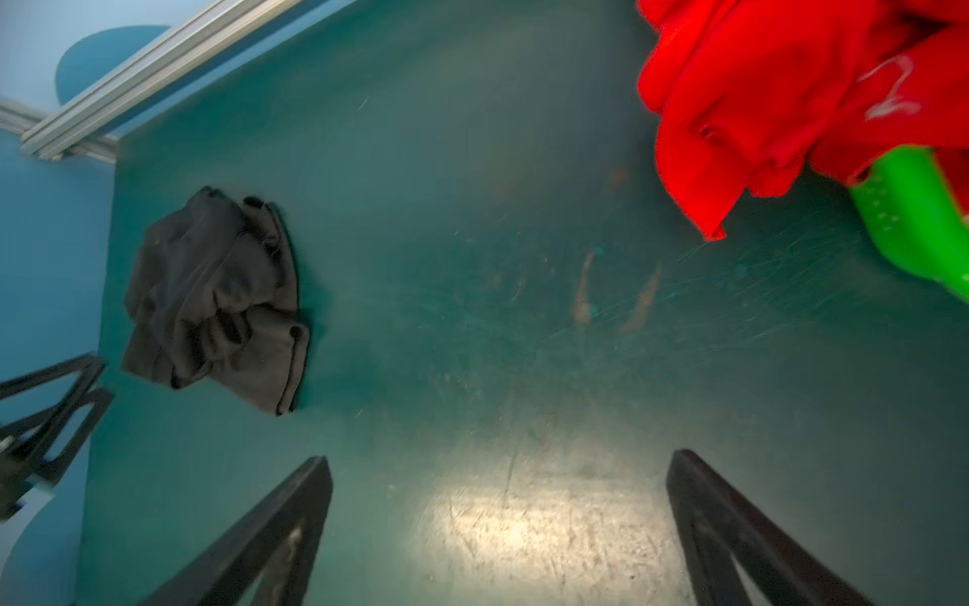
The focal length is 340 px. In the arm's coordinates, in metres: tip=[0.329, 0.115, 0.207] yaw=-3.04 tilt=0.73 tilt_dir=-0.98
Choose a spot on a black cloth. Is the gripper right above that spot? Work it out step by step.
Black cloth: at (210, 297)
Going straight down, the gripper lands at: (575, 392)
Error right in the picture ≈ -0.346 m
Error up in the picture ≈ 0.081 m
Picture right, in the arm's axes = (cos(yaw), sin(yaw)) = (cos(-3.04), sin(-3.04)) = (-0.995, -0.101)
Picture up, in the arm's axes = (-sin(yaw), cos(yaw)) = (0.101, -0.995)
Move = error right × picture right + error up × picture up = -0.346 × (-0.995, -0.101) + 0.081 × (0.101, -0.995) = (0.352, -0.046) m
Goal = tip + move = (0.329, 0.115) + (0.352, -0.046) = (0.681, 0.069) m
Distance to move = √(0.352² + (-0.046)²) = 0.355 m
Lined up (within 0.02 m)? 0.355 ≥ 0.02, so no
